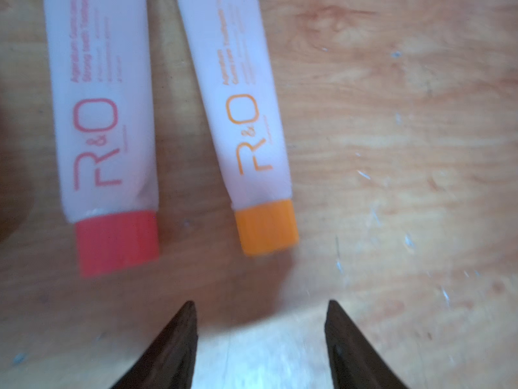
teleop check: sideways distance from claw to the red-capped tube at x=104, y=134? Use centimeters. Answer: Left by 6.0 cm
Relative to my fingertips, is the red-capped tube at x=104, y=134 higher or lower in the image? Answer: Higher
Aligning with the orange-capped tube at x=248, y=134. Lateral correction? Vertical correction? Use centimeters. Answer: Left by 0.4 cm, up by 6.5 cm
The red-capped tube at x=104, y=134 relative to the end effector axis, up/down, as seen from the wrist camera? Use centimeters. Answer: Up by 6.8 cm
